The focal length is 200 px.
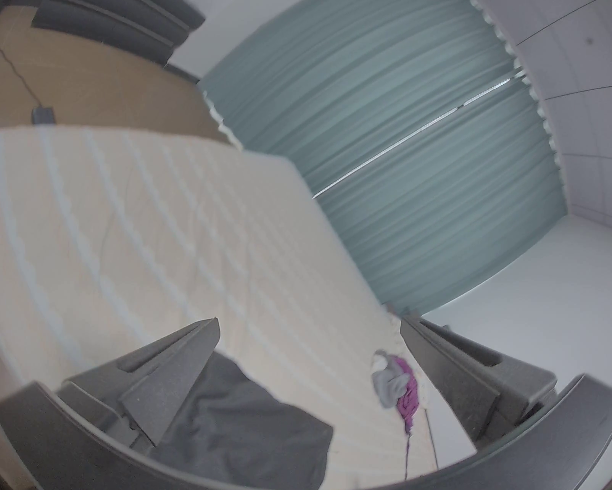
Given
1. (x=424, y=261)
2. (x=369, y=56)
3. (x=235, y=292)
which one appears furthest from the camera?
(x=424, y=261)

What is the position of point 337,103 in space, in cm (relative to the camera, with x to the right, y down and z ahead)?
(25.6, -117.0, 138.9)

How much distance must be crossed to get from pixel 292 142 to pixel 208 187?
1.365 meters

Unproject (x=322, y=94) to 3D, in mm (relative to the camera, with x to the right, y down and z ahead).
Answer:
(134, -1253, 1379)

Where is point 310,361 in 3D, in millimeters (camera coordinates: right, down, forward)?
(8, 283, 448)

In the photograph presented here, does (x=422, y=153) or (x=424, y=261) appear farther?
(x=424, y=261)

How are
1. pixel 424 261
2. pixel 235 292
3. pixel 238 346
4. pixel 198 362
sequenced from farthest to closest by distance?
1. pixel 424 261
2. pixel 235 292
3. pixel 238 346
4. pixel 198 362

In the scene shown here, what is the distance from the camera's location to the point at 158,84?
97.5cm

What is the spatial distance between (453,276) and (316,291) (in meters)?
1.790

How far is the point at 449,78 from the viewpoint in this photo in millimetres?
1089

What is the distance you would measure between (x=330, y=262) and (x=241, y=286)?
26.84 inches

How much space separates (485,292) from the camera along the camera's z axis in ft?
5.093

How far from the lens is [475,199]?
141.1 cm

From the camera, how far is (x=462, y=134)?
1.246m

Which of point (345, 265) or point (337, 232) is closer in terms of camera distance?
point (345, 265)

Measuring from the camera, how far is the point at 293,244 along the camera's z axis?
0.706m

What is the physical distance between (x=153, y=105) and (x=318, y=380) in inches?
63.97

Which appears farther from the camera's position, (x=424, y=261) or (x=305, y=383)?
(x=424, y=261)

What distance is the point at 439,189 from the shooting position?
4.788 feet

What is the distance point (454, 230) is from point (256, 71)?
2353mm

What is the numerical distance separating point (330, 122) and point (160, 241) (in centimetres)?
162.5

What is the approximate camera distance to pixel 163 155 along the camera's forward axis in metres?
0.327

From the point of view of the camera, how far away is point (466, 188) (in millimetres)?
1399
